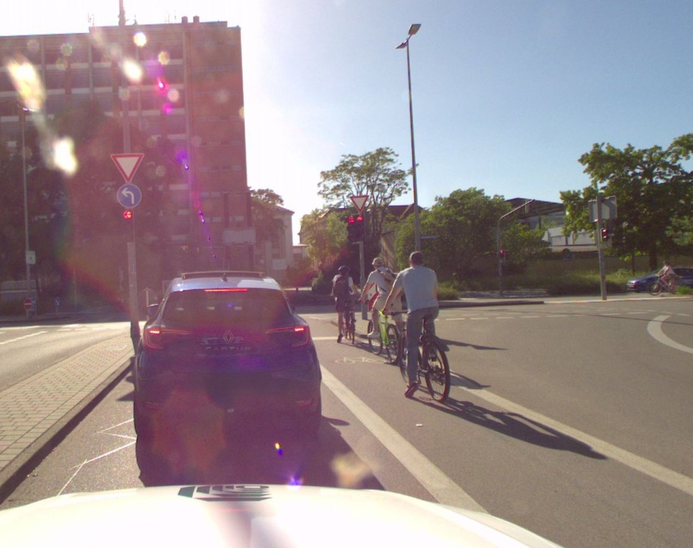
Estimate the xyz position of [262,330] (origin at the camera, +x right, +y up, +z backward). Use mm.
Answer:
(-799, -498, -4970)

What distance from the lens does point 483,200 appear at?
45740mm

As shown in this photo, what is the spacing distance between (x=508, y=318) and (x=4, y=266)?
4734 centimetres

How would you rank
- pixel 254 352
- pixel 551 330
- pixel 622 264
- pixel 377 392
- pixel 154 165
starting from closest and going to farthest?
pixel 254 352 < pixel 377 392 < pixel 551 330 < pixel 154 165 < pixel 622 264

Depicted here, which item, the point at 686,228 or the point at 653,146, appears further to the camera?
the point at 653,146

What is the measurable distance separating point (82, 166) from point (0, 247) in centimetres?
1124

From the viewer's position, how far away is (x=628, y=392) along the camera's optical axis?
797 cm

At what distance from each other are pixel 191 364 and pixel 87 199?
48.0 m

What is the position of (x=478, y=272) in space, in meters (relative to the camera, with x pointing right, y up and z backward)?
(11.73, 0.09, -58.04)

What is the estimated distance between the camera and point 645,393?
7.88m

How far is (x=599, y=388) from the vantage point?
824 centimetres

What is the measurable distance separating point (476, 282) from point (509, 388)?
41694mm

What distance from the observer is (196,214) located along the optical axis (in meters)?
76.8

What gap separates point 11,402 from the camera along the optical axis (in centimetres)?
572

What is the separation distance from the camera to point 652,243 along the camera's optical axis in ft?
162

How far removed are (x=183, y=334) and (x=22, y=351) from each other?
910 cm

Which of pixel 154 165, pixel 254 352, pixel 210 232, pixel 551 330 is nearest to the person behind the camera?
pixel 254 352

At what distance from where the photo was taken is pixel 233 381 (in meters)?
4.98

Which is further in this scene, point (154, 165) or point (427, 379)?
point (154, 165)

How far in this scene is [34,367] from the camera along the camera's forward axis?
885 centimetres

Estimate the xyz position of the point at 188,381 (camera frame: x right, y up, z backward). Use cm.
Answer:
(-145, -95, -482)

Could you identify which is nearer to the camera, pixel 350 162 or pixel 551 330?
pixel 551 330

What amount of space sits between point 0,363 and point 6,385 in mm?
3592
